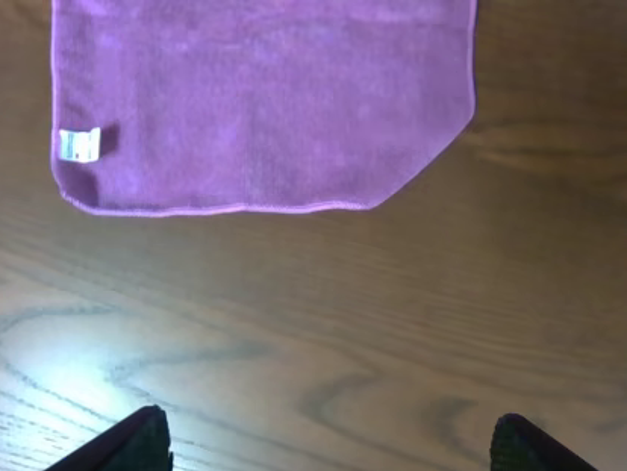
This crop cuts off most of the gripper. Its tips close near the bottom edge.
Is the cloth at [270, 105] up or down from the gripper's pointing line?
Move up.
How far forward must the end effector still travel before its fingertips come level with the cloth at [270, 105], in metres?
Roughly 0.303 m.
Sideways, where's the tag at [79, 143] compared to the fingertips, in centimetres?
That's 17.7 cm left.
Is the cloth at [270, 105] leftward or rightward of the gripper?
Left, as far as I can tell.
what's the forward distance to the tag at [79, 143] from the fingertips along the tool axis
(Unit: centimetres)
27.6 cm ahead.
